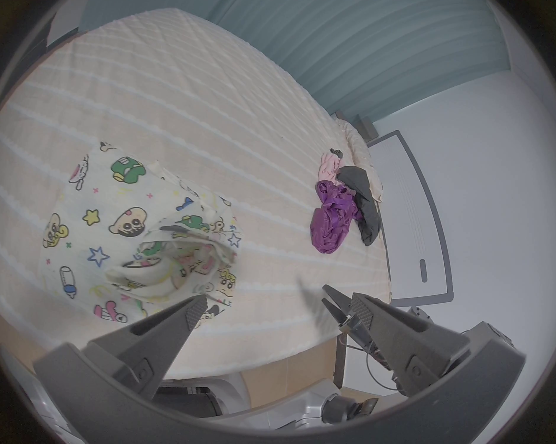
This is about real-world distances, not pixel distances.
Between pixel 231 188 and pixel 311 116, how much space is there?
2.463 feet

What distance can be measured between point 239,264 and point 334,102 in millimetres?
1698

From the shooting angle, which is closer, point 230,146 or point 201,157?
point 201,157

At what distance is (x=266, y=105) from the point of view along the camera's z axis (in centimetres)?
47.8

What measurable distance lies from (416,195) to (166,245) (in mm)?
1418

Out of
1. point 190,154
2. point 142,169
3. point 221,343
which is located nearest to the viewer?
point 142,169

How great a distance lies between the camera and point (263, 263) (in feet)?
1.00

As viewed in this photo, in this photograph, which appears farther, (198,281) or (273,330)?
(273,330)

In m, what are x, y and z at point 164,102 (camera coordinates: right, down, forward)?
(-0.245, -0.259, 0.230)

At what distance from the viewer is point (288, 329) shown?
0.972 ft

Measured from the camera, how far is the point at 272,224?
0.35m

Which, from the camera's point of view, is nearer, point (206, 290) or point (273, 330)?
point (206, 290)

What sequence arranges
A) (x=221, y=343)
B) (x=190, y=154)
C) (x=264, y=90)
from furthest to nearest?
(x=264, y=90), (x=190, y=154), (x=221, y=343)

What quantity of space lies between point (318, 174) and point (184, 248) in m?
0.53

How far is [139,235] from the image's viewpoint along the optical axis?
0.15 meters

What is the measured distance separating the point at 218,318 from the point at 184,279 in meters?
0.09

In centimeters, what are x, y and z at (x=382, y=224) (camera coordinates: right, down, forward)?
(82.3, 2.1, 106.7)

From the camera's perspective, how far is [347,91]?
106.9cm

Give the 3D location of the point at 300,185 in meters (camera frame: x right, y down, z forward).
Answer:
(0.068, -0.113, 0.465)

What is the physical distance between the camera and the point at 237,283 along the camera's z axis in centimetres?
25.6

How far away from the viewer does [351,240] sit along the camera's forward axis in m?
0.63

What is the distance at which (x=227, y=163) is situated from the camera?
1.013 feet

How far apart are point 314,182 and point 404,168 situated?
1.08 metres
